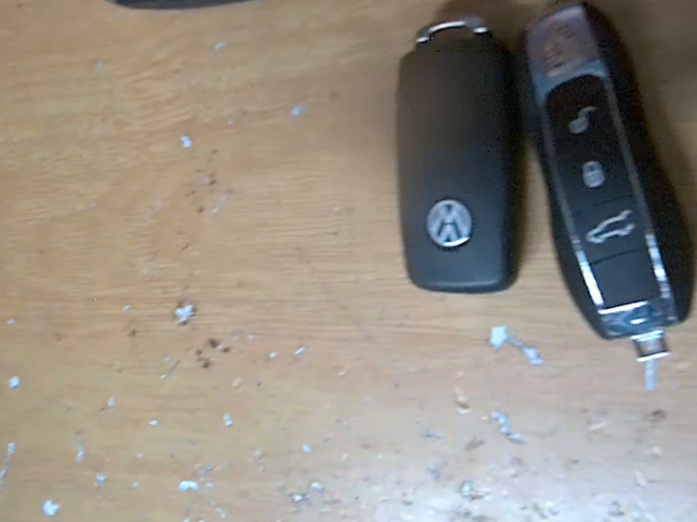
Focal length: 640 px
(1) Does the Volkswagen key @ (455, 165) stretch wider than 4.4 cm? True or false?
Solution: False
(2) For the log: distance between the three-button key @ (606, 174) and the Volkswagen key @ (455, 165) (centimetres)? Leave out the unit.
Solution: 3.9
